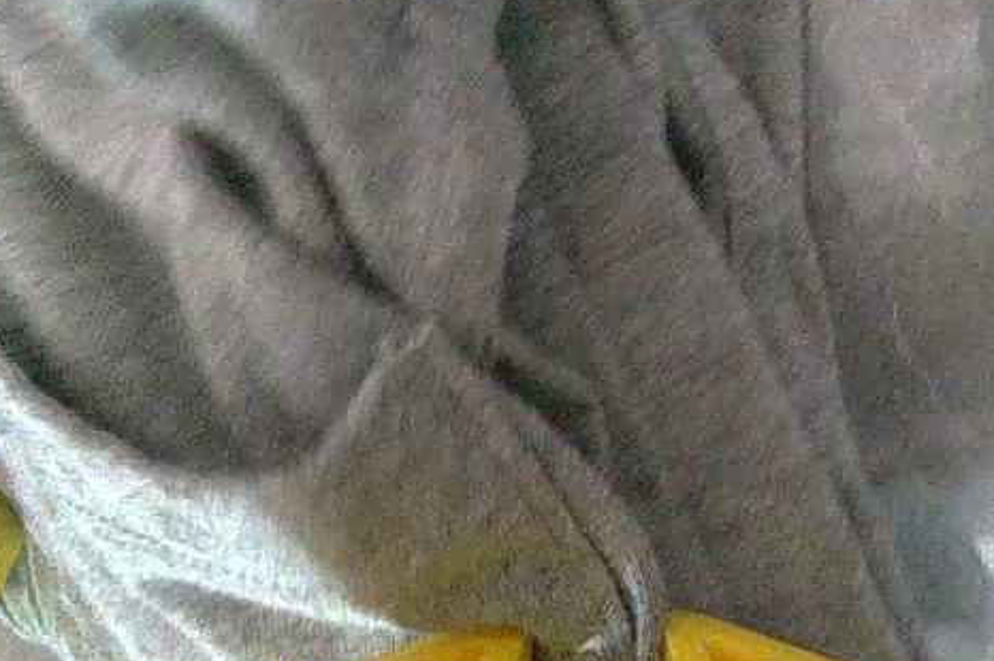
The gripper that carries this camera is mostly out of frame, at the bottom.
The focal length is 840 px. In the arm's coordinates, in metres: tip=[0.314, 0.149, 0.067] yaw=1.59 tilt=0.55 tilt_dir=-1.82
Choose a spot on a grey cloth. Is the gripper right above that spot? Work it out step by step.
Grey cloth: at (365, 303)
Where the gripper would land: (598, 651)
Offset right in the picture ≈ -0.039 m
Offset up in the picture ≈ 0.034 m
Picture right, in the arm's axes = (cos(yaw), sin(yaw)) = (cos(1.59), sin(1.59)) = (-0.019, 1.000)
Picture up, in the arm's axes = (-sin(yaw), cos(yaw)) = (-1.000, -0.019)
Move = offset right × picture right + offset up × picture up = -0.039 × (-0.019, 1.000) + 0.034 × (-1.000, -0.019) = (-0.033, -0.040) m
Goal = tip + move = (0.314, 0.149) + (-0.033, -0.040) = (0.281, 0.109) m
Distance to move = √((-0.033)² + (-0.040)²) = 0.052 m
Lined up (within 0.02 m)? 0.052 ≥ 0.02, so no
